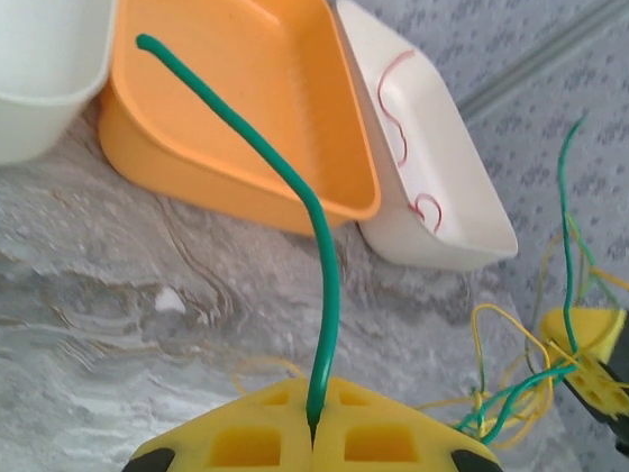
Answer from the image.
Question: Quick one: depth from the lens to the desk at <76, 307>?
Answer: 25.3 centimeters

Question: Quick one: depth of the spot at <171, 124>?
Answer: 36.4 centimeters

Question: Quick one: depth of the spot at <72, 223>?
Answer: 27.4 centimeters

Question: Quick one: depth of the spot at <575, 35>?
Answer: 74.6 centimeters

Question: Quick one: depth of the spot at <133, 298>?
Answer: 27.8 centimeters

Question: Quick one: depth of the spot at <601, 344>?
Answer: 24.3 centimeters

